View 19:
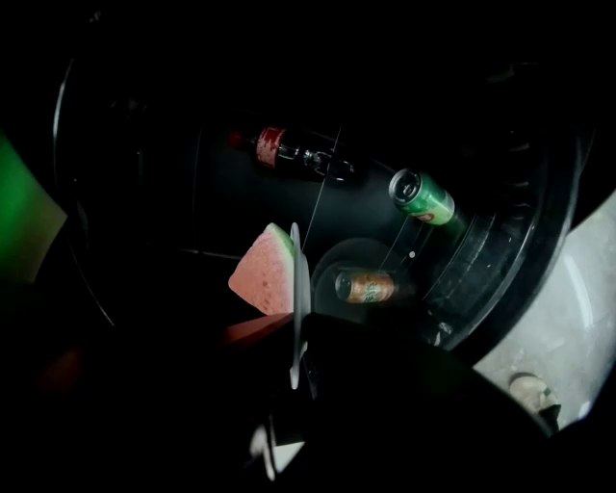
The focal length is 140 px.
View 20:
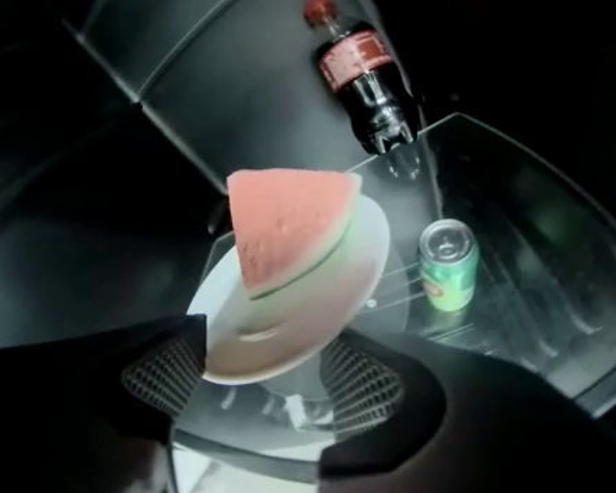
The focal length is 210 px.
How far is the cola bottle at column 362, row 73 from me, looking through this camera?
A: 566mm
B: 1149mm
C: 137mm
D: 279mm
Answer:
C
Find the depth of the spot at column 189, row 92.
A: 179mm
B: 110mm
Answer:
A
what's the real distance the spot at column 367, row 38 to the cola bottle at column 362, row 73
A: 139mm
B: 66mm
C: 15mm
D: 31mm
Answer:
D
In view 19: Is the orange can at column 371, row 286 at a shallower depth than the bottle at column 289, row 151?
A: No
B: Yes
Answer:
A
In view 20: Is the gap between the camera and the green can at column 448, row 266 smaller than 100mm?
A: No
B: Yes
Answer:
A
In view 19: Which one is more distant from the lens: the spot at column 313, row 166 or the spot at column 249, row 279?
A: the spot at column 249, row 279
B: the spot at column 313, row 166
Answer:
B
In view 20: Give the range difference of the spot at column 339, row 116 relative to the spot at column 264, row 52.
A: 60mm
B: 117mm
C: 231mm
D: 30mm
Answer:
A
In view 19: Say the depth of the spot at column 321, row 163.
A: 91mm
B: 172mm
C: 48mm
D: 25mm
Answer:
B
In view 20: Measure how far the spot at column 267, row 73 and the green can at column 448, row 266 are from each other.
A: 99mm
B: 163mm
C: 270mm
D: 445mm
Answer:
C
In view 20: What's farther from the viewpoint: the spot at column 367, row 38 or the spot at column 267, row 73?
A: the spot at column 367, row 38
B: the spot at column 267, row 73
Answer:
B
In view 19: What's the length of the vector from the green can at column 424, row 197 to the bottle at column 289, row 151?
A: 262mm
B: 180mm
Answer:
B
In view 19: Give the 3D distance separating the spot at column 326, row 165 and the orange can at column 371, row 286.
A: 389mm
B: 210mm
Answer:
B
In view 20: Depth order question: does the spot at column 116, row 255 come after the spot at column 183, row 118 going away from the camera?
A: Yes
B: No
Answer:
B
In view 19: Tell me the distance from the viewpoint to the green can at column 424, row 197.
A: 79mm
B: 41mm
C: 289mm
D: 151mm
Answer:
D
